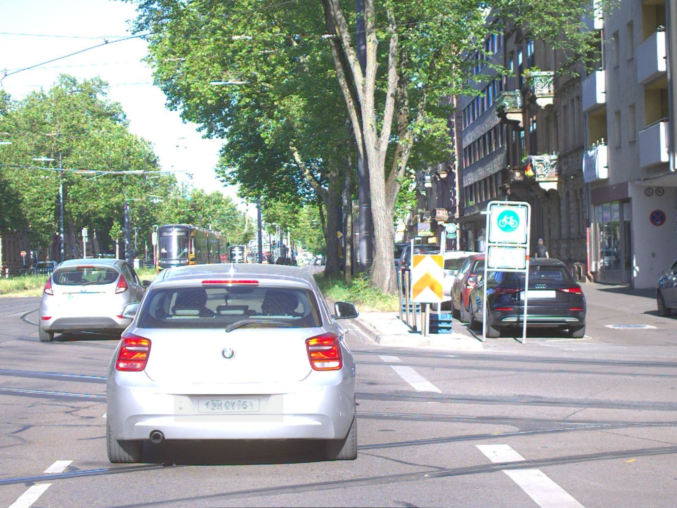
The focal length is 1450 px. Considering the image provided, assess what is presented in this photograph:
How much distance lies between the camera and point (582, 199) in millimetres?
61515

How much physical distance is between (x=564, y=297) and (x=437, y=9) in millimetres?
11639

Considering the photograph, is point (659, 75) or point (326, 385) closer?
point (326, 385)

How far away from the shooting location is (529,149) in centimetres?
7851

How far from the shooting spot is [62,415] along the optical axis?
13539 millimetres

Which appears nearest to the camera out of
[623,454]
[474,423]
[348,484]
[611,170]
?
[348,484]

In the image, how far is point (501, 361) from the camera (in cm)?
1950

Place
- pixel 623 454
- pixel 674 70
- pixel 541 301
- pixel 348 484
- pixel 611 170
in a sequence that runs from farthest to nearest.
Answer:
pixel 611 170 > pixel 674 70 > pixel 541 301 > pixel 623 454 > pixel 348 484

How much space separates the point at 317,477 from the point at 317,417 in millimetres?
602

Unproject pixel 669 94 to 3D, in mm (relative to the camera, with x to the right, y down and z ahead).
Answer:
(10877, -5220, 47885)

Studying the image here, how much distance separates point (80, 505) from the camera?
878 cm

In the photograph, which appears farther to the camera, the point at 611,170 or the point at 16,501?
the point at 611,170

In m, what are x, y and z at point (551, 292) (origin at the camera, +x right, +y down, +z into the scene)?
(3.73, 0.67, 25.51)

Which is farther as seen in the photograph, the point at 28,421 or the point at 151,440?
the point at 28,421

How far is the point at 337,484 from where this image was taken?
9.50 meters

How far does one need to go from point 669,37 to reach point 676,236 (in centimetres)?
862

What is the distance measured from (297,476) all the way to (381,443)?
188cm

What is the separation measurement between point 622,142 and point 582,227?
1063 cm

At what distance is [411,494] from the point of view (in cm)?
888

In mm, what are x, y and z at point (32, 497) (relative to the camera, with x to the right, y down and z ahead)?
(-1888, 1492, 8927)

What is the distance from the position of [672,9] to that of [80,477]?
136ft

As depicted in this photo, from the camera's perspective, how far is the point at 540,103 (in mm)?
73569

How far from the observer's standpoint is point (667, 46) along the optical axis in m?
44.9
